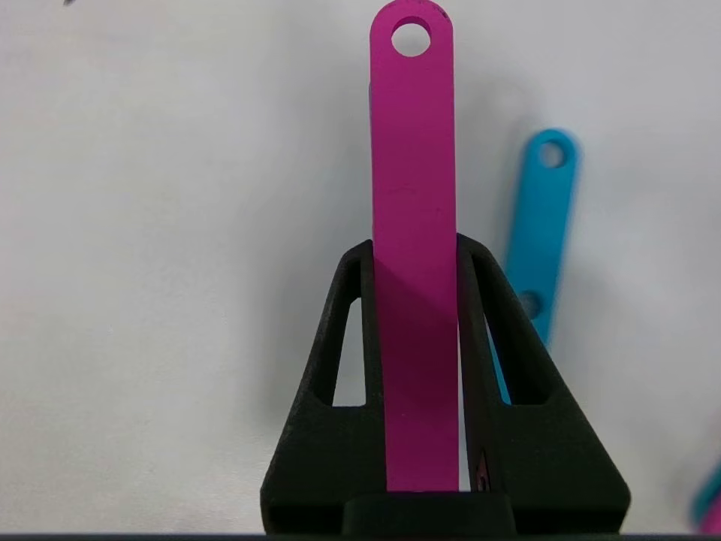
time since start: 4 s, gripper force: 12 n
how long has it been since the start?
it's been 4 s since the start.
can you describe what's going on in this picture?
a black gripper is holding a flat pink strip with a rounded end and a hole in it, over a pale surface. a blue strip with holes lies off to the right, and part of something blue and pink shows at the lower right edge.
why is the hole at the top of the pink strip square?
it's not square, the hole at the top of the pink strip is round.
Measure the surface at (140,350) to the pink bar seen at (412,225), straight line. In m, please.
~0.101 m
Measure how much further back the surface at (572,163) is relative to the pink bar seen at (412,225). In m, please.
~0.042 m
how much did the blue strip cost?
can't tell from the photo
